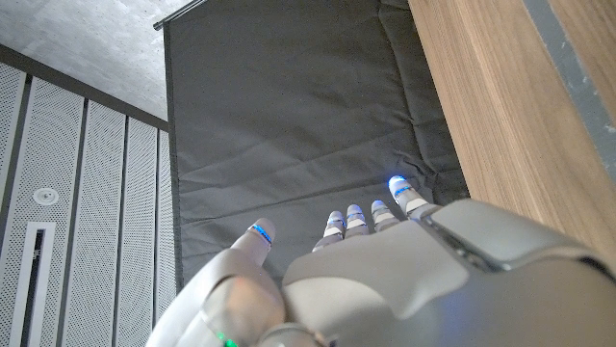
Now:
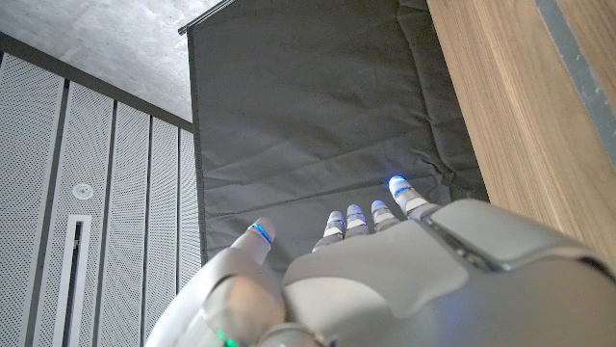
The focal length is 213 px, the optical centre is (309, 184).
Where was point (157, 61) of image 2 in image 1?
[132, 57]
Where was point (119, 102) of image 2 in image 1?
[91, 101]
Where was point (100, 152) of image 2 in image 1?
[67, 154]
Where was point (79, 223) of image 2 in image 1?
[40, 231]
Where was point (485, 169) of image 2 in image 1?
[467, 170]
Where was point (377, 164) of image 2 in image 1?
[360, 165]
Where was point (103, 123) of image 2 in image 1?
[71, 123]
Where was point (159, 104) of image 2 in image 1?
[136, 104]
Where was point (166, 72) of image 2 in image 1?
[143, 70]
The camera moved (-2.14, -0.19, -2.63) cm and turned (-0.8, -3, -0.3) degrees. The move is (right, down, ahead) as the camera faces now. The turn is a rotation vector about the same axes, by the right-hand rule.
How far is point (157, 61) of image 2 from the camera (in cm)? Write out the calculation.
In image 1: (132, 57)
Lens distortion: small, but non-square pixels can throw off triangulation
Estimated depth: about 112.1 cm
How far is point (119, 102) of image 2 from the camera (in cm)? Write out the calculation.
In image 1: (91, 101)
Lens distortion: small, but non-square pixels can throw off triangulation
Estimated depth: about 123.8 cm
